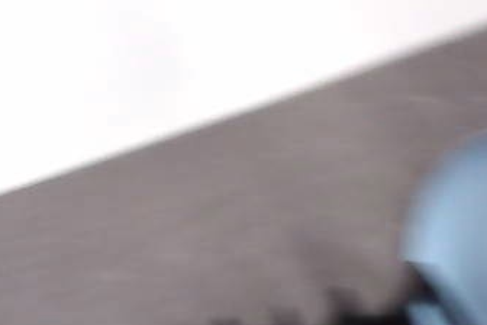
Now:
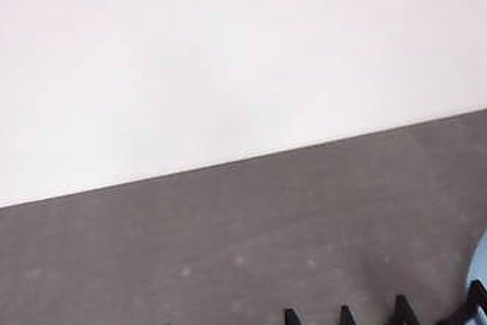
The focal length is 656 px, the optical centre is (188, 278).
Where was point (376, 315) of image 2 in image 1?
[322, 307]
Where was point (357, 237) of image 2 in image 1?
[296, 219]
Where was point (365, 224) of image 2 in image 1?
[304, 203]
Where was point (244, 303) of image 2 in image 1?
[180, 308]
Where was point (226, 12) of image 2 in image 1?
out of view
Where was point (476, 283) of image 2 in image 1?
[419, 268]
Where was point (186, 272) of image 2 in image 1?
[117, 278]
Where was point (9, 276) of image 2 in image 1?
out of view
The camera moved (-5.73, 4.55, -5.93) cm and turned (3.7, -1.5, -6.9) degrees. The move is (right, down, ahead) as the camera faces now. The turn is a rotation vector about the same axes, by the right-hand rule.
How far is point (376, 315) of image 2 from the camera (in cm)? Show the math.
In image 1: (322, 307)
Lens distortion: small
Without the rotation = (322, 307) rotated by (-3.7, 1.5, 6.9) degrees = (334, 367)
Parallax in y = 367 - 315 = 52 px
Pixels from centre = 367 - 278 = 89 px
Depth = (focal length * move down - pixels from centre * move ahead) / parallax = (656 * 4.55 - 89 * (-5.93)) / 52 = (2984.8 - (-527.77)) / 52 = 3512.57 / 52 = 67.5 cm
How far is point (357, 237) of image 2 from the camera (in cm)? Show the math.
In image 1: (296, 219)
Lens distortion: small
Without the rotation = (296, 219) rotated by (-3.7, 1.5, 6.9) degrees = (317, 276)
Parallax in x = 317 - 357 = -40 px
Pixels from centre = 317 - 188 = 129 px
Depth = (focal length * move right - pixels from centre * move ahead) / parallax = (656 * (-5.73) - 129 * (-5.93)) / (-40) = (-3758.88 - (-764.97)) / (-40) = -2993.91 / (-40) = 74.8 cm
